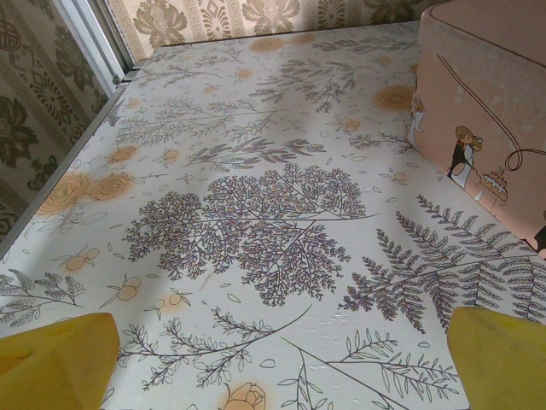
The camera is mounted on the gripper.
[INFO] the pink box at (478,102) camera distance: 16.8 cm
[INFO] the spot at pixel (346,18)-the spot at pixel (72,262) closer to camera: The spot at pixel (72,262)
[INFO] camera range to the spot at pixel (502,13): 16.6 cm
[INFO] further back: the spot at pixel (509,222) or the spot at pixel (217,372): The spot at pixel (509,222)
[INFO] depth of the spot at pixel (455,71): 17.4 cm
[INFO] camera range to the spot at pixel (445,100): 18.9 cm
